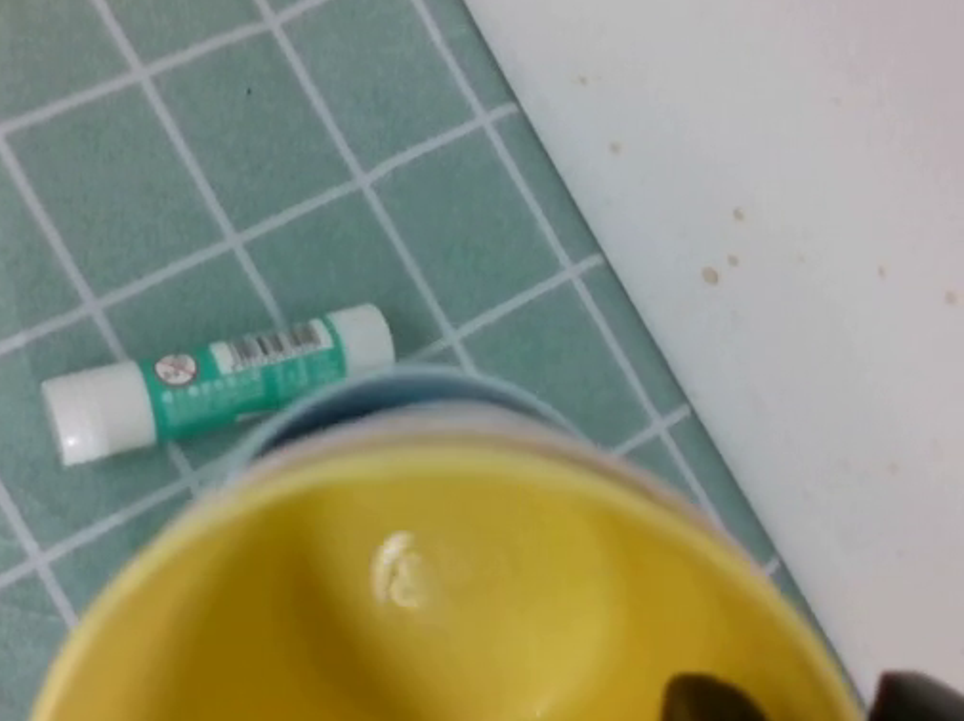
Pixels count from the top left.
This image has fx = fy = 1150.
Set the gripper width for the glue stick: how wide is it? Use meters.

~0.020 m

Looking at this picture, how long is the glue stick? Use meters.

~0.087 m

From where this photo was taken, how far away is the glue stick? Use meters.

~0.274 m

